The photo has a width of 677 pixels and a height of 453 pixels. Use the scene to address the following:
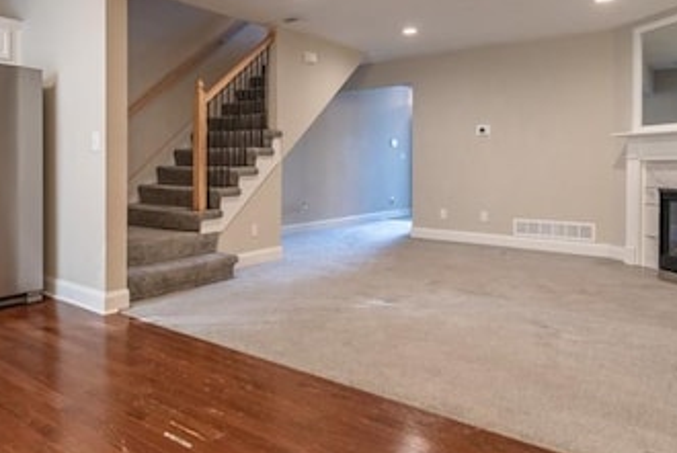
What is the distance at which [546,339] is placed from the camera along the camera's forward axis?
375 centimetres

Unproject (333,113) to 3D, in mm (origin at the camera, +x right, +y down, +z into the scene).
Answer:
(-152, -1835, 9114)

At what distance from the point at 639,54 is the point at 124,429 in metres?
6.45

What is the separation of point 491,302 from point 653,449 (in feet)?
7.41

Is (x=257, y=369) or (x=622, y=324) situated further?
(x=622, y=324)

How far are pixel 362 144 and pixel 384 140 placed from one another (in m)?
0.74

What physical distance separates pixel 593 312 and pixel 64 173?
4048 millimetres

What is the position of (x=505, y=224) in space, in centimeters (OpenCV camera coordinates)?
(203, -4, 768)

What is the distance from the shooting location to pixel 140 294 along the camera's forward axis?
4.16m

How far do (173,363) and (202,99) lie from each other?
2.85 m

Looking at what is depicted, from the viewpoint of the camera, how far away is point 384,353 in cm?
330

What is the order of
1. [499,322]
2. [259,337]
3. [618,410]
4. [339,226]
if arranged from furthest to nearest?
[339,226] > [499,322] > [259,337] > [618,410]

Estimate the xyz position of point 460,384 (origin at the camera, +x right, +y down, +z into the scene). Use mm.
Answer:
(557, 765, 2911)

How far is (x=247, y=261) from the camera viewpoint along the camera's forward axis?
5.79 m

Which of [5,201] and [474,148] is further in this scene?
[474,148]

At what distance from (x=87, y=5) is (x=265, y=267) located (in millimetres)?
3023

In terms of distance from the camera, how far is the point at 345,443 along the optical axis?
87.7 inches

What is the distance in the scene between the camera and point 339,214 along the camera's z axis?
9361 mm

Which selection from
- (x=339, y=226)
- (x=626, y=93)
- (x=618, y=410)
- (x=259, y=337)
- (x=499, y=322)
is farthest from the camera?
(x=339, y=226)

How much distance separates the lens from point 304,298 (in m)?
4.47

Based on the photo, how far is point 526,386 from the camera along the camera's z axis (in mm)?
2957

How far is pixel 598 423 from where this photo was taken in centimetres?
260

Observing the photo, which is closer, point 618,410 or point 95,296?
point 618,410
